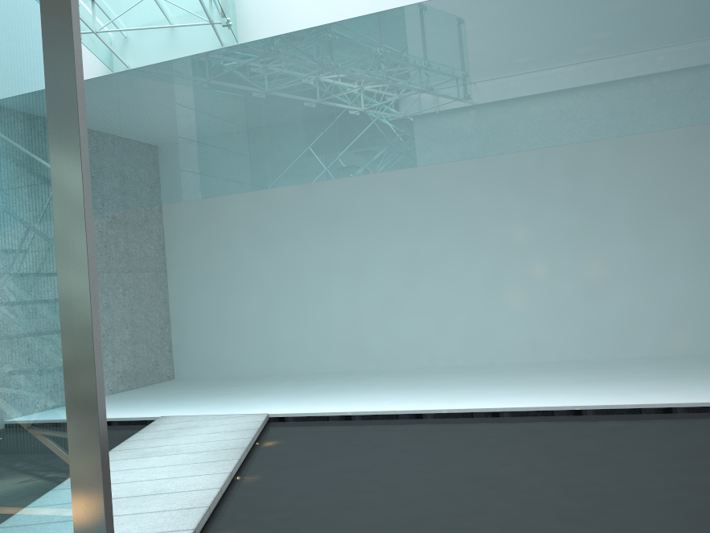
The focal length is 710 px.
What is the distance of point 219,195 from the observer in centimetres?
519

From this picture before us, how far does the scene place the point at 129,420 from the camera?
5.47 metres

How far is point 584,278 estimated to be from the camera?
21.1 feet

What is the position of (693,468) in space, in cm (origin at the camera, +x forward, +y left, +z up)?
(295, -141, -84)

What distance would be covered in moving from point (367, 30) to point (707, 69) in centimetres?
212

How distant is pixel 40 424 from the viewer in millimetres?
1800

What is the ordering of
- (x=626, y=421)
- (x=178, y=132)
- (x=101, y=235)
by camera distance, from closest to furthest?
1. (x=626, y=421)
2. (x=178, y=132)
3. (x=101, y=235)

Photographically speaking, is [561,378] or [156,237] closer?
[561,378]

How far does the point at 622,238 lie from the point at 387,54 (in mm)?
2948

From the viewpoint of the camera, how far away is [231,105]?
16.9 feet

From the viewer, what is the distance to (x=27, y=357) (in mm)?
1817

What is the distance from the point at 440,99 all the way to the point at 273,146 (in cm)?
123

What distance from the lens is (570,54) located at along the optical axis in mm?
4286

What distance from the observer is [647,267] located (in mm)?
6248

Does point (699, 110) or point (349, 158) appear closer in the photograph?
point (699, 110)

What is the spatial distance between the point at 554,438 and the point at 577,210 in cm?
323

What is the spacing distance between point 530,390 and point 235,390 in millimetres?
2773

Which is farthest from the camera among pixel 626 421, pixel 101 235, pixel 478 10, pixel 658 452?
pixel 101 235

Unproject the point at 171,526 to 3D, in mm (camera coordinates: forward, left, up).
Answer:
(2653, 672, -952)

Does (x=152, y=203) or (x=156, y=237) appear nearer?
(x=152, y=203)

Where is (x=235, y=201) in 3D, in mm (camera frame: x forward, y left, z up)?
(7786, 1305, 707)

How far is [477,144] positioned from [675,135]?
8.70ft

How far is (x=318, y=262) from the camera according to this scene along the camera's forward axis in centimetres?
742
